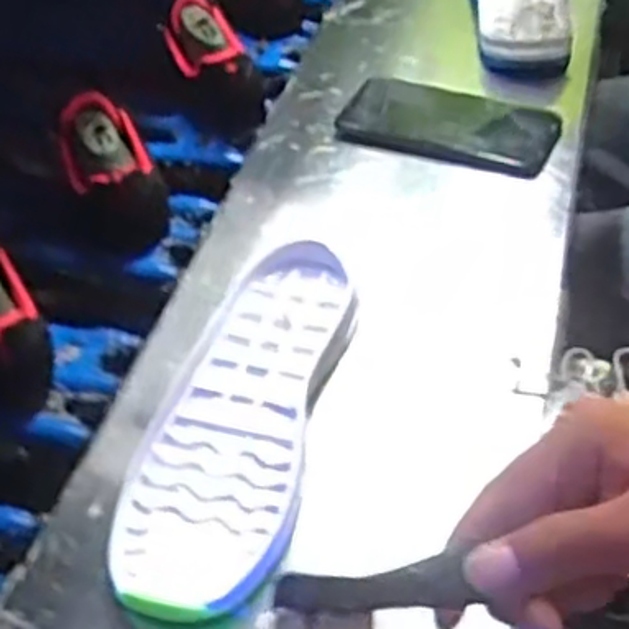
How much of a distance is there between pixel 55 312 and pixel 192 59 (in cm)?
23.4

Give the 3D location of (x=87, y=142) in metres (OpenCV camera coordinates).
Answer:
(-0.154, -0.119, 0.695)

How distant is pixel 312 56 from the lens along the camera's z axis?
0.832m

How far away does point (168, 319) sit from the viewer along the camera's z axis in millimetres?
629

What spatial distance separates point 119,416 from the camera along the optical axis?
0.581 meters

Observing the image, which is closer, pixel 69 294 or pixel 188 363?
pixel 188 363

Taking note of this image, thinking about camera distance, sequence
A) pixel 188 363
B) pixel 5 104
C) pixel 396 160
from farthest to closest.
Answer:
pixel 5 104
pixel 396 160
pixel 188 363

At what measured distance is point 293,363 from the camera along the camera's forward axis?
57.6cm

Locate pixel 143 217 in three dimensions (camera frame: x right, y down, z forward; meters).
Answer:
(-0.128, -0.074, 0.765)

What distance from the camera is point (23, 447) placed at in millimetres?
635

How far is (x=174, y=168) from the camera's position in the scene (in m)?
0.823

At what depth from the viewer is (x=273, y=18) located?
0.975 metres

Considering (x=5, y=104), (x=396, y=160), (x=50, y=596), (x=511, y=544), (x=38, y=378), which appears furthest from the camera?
(x=5, y=104)

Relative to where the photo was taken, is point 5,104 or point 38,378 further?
point 5,104

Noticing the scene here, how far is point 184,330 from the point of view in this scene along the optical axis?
61.8 cm

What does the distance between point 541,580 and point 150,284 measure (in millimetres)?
443

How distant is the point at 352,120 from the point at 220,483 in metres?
0.320

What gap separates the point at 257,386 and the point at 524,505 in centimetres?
24.0

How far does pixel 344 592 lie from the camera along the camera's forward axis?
0.313 m

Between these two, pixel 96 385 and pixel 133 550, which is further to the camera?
pixel 96 385

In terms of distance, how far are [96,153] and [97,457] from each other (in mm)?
228

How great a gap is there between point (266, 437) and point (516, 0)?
49.9 centimetres

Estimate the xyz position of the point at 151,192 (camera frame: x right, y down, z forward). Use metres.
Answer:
(-0.122, -0.093, 0.768)
